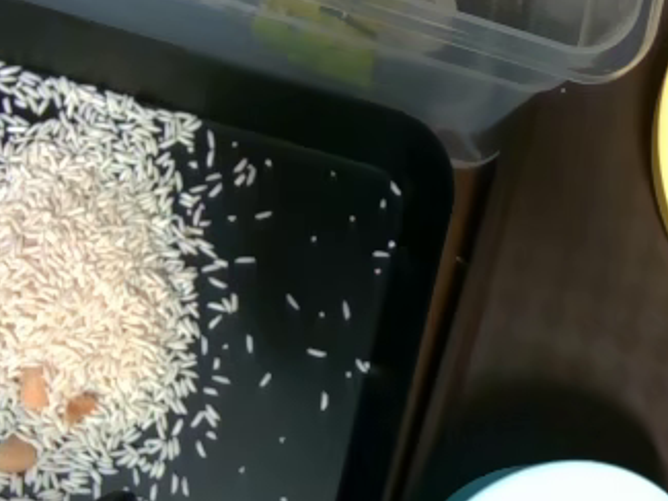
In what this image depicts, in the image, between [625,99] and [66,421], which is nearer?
[66,421]

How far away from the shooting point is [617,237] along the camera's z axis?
0.27 m

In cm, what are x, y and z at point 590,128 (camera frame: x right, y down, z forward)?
(10.8, -5.2, 27.3)

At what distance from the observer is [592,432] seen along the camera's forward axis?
25.8cm

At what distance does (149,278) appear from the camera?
25.3 centimetres

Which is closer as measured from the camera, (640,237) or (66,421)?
(66,421)

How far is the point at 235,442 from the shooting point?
9.78 inches

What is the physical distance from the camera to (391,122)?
0.820 ft

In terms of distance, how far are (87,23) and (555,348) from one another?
0.21 m

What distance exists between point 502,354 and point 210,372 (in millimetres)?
112

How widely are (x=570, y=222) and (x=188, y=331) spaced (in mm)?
157

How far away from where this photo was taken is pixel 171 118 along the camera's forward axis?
0.26 metres

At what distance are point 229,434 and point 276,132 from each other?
0.11 meters

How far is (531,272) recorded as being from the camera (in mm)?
264

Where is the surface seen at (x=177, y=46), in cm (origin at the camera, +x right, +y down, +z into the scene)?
(-5.2, -7.0, 24.2)

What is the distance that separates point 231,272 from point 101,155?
62mm

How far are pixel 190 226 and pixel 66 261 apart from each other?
4.4cm

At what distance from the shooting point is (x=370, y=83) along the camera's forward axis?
233mm

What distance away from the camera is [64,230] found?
0.25 metres

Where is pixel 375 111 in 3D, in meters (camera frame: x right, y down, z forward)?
(0.016, -0.051, 0.249)

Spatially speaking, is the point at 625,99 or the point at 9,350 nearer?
the point at 9,350
